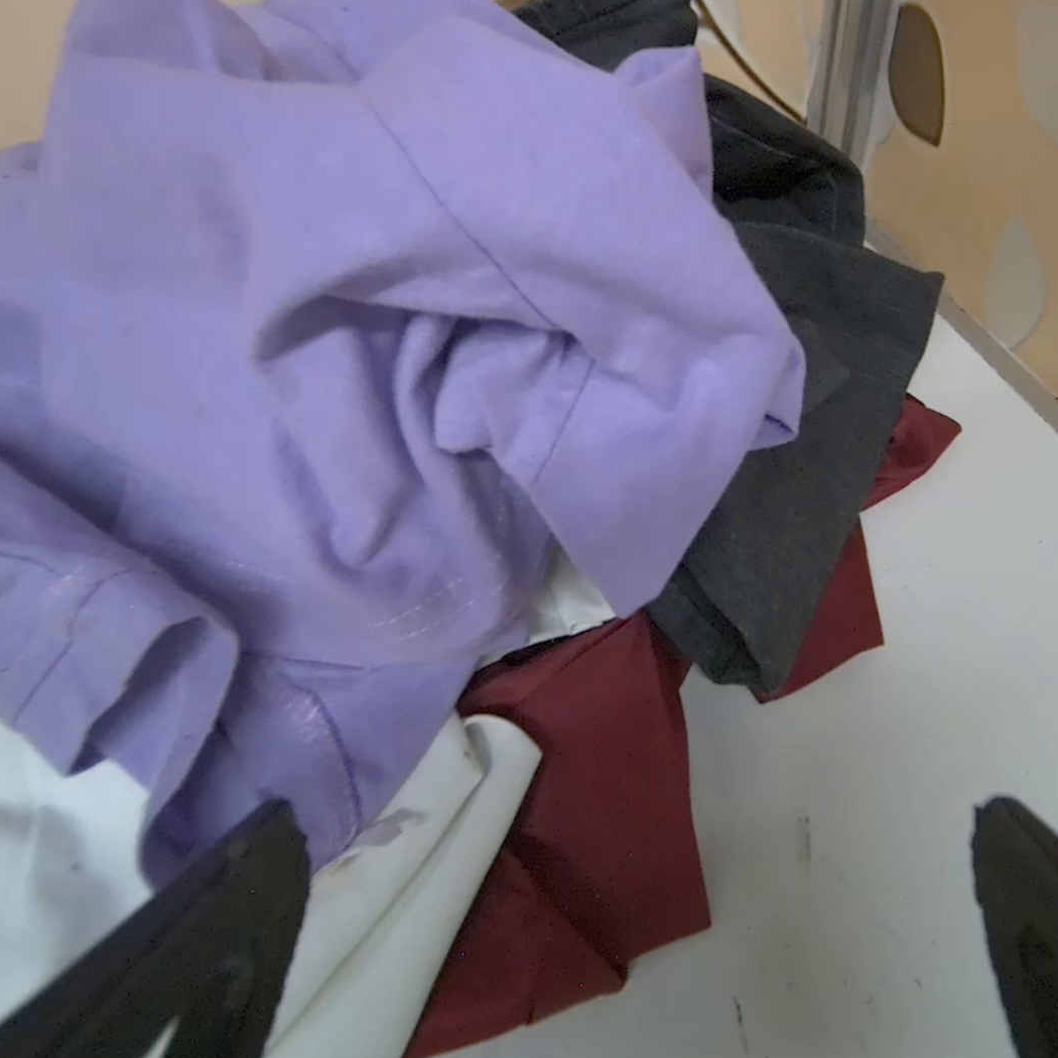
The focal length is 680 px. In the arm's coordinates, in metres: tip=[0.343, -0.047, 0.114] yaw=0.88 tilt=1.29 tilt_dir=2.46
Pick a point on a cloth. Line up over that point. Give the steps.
Cloth: pixel (749, 581)
Spot straight below the gripper: (641, 1007)
Gap right in the picture ~ 0.033 m
Gap up in the picture ~ 0.079 m
Picture right, in the arm's axes = (cos(yaw), sin(yaw)) = (cos(0.88), sin(0.88)) = (0.637, 0.771)
Picture up, in the arm's axes = (-sin(yaw), cos(yaw)) = (-0.771, 0.637)
Move = gap right * picture right + gap up * picture up = 0.033 * (0.637, 0.771) + 0.079 * (-0.771, 0.637) = (-0.040, 0.076) m
Target = tip + move = (0.343, -0.047) + (-0.040, 0.076) = (0.303, 0.029) m
Length of the move = sqrt((-0.040)**2 + 0.076**2) = 0.086 m
Lined up before the move (within 0.02 m)? 0.086 >= 0.02, so no
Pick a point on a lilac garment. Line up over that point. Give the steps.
Lilac garment: pixel (346, 321)
Spot straight below the gripper: (641, 1007)
Gap right in the picture ~ -0.055 m
Gap up in the picture ~ 0.082 m
Picture right, in the arm's axes = (cos(yaw), sin(yaw)) = (cos(0.88), sin(0.88)) = (0.637, 0.771)
Picture up, in the arm's axes = (-sin(yaw), cos(yaw)) = (-0.771, 0.637)
Move = gap right * picture right + gap up * picture up = -0.055 * (0.637, 0.771) + 0.082 * (-0.771, 0.637) = (-0.098, 0.010) m
Target = tip + move = (0.343, -0.047) + (-0.098, 0.010) = (0.245, -0.037) m
Length of the move = sqrt((-0.098)**2 + 0.010**2) = 0.099 m
Lined up before the move (within 0.02 m)? 0.099 >= 0.02, so no
